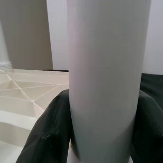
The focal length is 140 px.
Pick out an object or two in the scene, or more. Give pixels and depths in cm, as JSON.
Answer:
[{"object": "table leg", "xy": [106, 67], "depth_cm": 5.6}]

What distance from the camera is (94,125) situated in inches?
2.45

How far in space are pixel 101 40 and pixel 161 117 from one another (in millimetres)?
41

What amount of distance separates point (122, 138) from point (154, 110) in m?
0.020

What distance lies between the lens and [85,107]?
0.202 ft

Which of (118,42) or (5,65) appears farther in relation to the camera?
(5,65)

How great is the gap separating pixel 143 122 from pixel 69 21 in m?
0.057

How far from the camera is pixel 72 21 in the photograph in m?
0.060

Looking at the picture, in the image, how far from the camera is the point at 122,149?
6.8 centimetres

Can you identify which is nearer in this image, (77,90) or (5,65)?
(77,90)

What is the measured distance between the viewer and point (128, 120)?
63 mm

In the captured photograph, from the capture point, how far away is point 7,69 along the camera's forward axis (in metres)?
0.507

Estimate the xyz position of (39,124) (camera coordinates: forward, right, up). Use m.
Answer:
(0.062, -0.018, -0.019)

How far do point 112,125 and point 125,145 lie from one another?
0.016 m

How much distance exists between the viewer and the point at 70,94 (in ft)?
0.225

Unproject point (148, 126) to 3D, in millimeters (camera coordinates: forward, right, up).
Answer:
(57, 29, -19)

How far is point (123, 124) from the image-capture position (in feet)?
0.205

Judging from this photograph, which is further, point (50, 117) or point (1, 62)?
point (1, 62)
